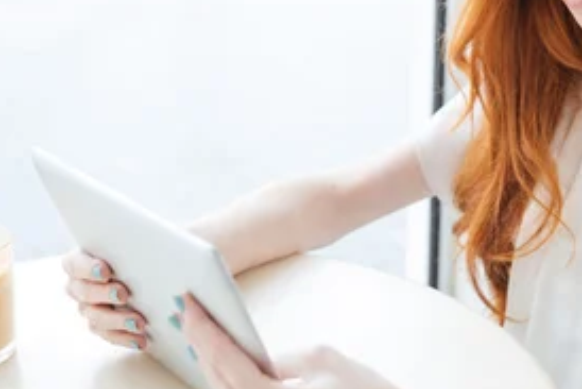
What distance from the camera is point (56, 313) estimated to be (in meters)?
1.09

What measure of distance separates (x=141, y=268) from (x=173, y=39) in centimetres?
393

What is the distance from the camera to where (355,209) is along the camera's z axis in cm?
122

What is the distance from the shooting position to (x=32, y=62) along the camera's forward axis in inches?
169

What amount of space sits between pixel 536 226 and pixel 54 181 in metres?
0.53

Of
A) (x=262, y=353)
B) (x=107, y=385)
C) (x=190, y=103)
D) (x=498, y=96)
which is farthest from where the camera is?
(x=190, y=103)

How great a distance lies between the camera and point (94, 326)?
99 centimetres

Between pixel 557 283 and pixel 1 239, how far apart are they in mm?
567

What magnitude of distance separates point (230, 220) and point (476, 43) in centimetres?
32

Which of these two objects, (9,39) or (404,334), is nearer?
(404,334)

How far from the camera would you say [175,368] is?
95cm

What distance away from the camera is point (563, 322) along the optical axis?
3.73 ft

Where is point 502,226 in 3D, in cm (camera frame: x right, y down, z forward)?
(23, 4, 119)

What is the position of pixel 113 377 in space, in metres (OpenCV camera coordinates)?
(-0.16, 0.16, 0.98)

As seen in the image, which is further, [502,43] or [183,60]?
[183,60]

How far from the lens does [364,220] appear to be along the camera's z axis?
124cm

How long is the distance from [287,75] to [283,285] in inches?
123

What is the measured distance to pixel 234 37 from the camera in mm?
4693

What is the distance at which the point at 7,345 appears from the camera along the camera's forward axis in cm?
100

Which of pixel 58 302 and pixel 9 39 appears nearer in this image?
pixel 58 302

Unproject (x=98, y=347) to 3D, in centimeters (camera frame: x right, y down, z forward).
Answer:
(-18, 14, 103)

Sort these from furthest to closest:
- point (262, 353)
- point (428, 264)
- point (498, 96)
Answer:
point (428, 264)
point (498, 96)
point (262, 353)

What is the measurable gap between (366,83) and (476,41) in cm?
298
